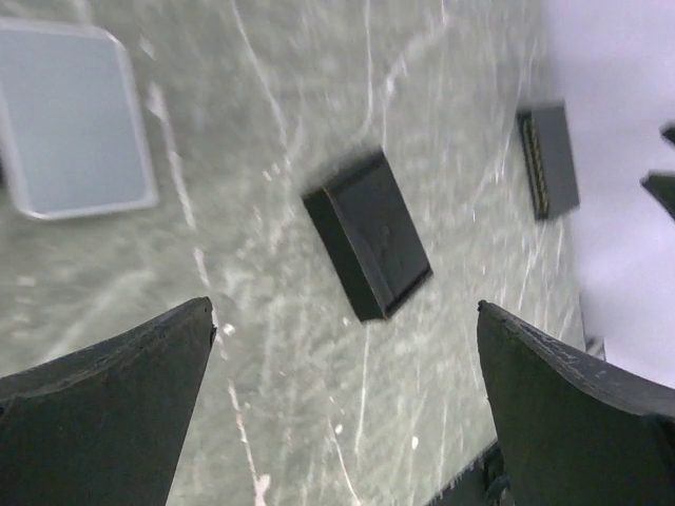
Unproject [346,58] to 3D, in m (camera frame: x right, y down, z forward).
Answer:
(0.009, -0.180, 0.422)

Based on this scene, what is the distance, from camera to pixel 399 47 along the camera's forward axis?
46.8 cm

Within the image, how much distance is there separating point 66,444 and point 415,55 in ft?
1.608

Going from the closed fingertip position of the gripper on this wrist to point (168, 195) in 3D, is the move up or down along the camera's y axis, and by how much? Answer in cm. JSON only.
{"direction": "up", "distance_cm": 5.8}

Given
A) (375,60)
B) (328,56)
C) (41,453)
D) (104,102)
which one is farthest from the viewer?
(375,60)

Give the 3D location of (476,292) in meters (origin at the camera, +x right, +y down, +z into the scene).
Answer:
(0.167, 0.048, 0.538)

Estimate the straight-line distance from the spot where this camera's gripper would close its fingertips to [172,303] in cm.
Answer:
20.3

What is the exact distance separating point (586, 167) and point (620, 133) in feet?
0.228

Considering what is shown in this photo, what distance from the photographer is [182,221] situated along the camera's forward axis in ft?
1.061

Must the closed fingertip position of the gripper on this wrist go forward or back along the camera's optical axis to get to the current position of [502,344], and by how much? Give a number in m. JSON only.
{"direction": "back", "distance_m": 0.032}

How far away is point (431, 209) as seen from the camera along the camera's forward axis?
492mm

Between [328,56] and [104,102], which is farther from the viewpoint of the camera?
[328,56]

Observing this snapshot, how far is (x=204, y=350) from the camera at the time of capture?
0.147 m

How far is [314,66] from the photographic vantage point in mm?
398

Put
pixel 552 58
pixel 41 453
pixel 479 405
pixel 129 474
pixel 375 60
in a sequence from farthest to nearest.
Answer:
pixel 552 58
pixel 479 405
pixel 375 60
pixel 129 474
pixel 41 453

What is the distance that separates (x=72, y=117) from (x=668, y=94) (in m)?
0.722

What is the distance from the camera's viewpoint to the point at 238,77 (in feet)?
1.158

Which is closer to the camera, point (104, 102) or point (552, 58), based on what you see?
point (104, 102)

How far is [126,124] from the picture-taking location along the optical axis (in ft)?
0.924

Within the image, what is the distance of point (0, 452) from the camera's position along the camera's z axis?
0.065 meters

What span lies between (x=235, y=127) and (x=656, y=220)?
641 mm

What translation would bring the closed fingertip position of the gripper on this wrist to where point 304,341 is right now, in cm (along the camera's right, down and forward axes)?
(-2.9, 5.5, 23.4)

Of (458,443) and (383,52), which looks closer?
(383,52)

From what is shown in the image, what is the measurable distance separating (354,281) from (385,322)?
0.066 meters

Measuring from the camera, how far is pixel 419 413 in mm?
469

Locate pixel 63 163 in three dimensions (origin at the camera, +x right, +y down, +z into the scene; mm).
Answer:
(-152, -50, 260)

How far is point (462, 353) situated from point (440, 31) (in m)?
0.370
